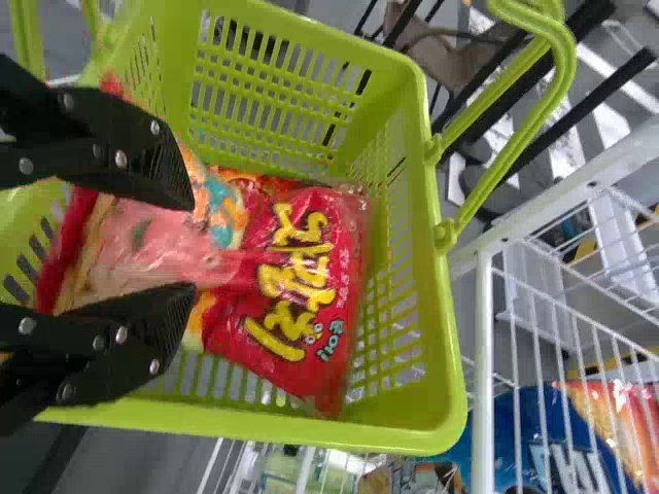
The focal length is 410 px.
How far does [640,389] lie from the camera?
36.7 centimetres

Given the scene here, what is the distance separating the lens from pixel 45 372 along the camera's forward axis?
0.360 feet

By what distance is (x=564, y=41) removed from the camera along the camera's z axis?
0.186 meters

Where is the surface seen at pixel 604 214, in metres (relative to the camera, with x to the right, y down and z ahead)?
(1.065, -0.119, 1.581)

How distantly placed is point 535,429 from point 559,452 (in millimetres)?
24

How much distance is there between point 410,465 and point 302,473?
124 millimetres

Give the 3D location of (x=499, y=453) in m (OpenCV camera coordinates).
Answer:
(0.149, 0.189, 0.362)

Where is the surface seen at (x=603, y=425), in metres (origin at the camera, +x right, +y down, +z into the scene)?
(0.228, 0.153, 0.339)

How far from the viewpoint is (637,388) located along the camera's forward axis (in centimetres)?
36.8

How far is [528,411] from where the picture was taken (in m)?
0.363

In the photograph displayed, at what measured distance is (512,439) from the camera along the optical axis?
36.0cm

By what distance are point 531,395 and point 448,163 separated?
75.97 inches

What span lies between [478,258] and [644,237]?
69.60 inches

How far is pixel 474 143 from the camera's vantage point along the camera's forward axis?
7.471ft

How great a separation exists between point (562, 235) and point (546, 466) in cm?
210.9

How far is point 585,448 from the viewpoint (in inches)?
12.96

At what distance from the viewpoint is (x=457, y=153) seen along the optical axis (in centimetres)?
222.3
